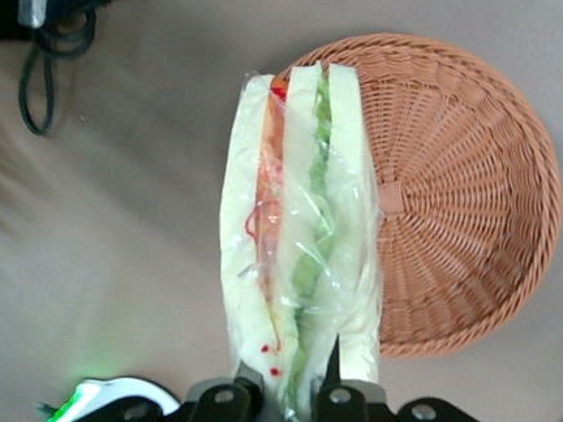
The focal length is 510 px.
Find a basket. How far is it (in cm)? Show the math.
Pixel: (464, 156)
Edges: (400, 35), (492, 330)
Span in the image = √((492 - 400)² + (330 - 35)²) = 309 px
Real span ≈ 26.5 cm
Distance from the camera = focal length · real span / span in the image = 510 · 26.5 / 309 = 43.7 cm
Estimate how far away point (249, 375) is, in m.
0.131
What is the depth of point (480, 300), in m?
0.461
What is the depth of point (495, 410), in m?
0.526
